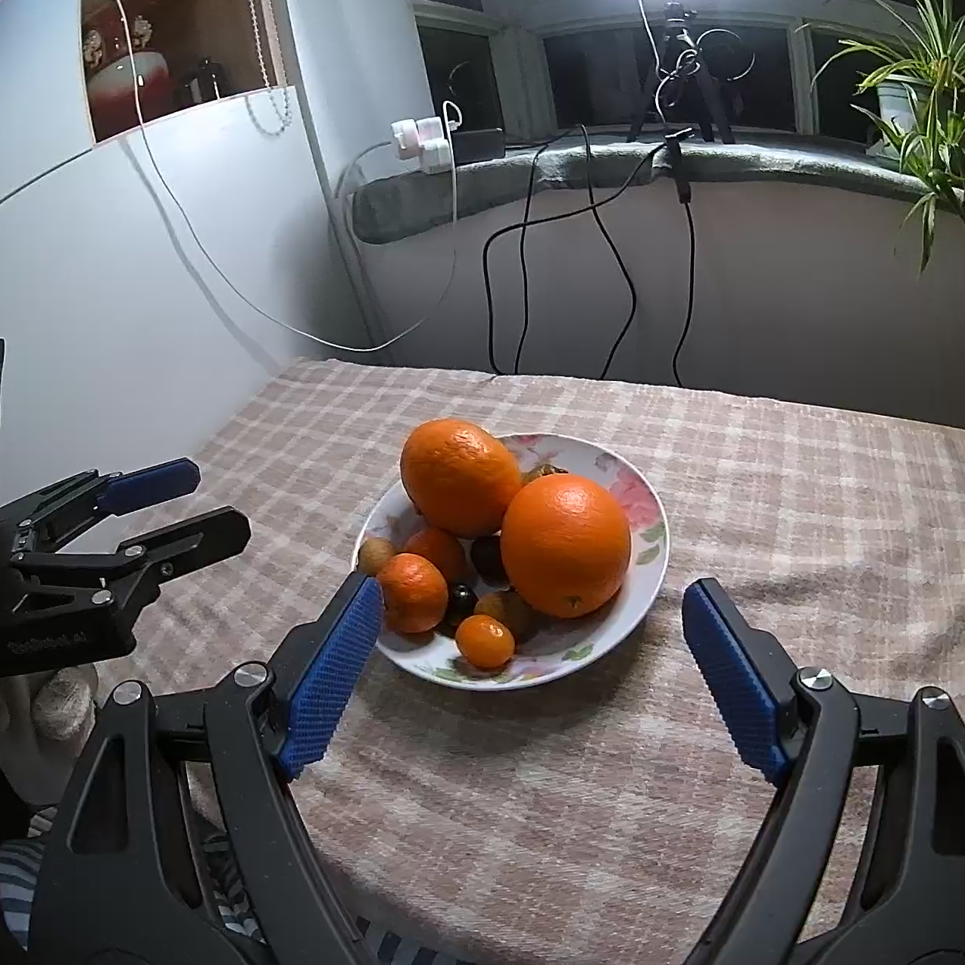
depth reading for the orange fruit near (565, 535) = 206 millimetres
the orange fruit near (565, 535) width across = 62 millimetres
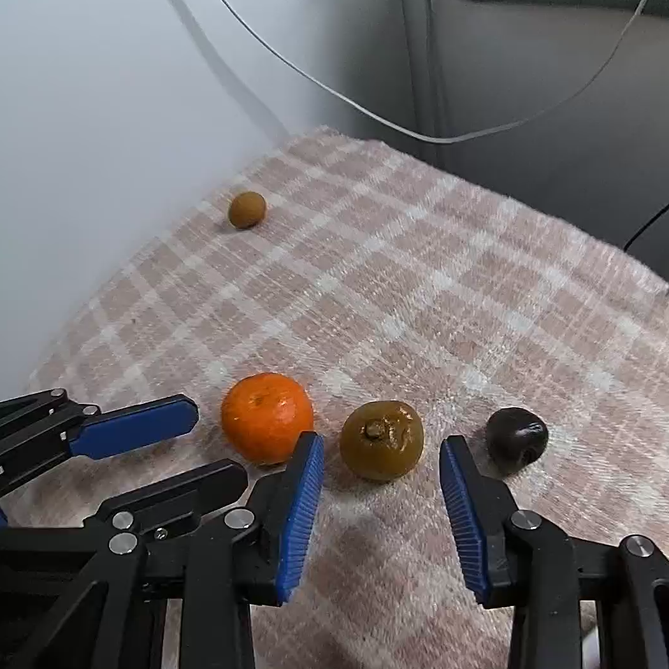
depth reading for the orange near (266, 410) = 145 millimetres
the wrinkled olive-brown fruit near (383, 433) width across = 32 millimetres
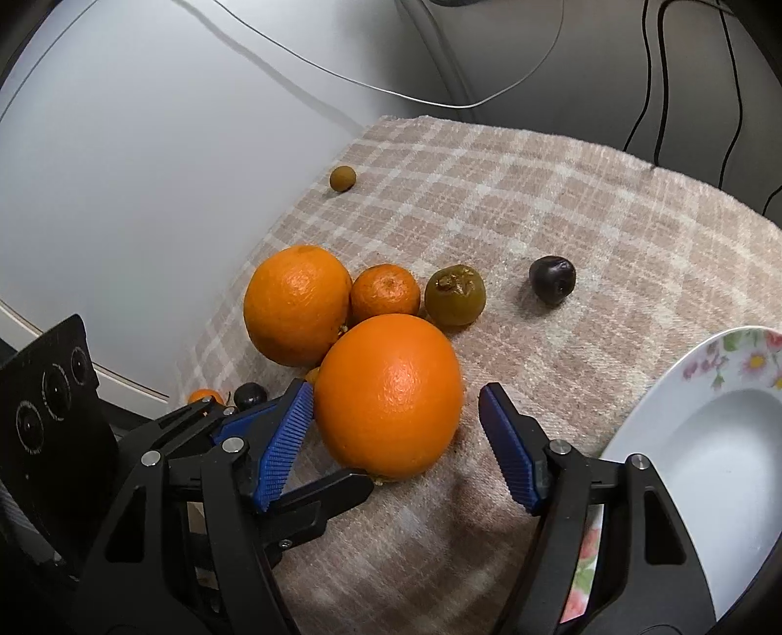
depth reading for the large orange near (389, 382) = 106 millimetres
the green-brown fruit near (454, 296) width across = 33 millimetres
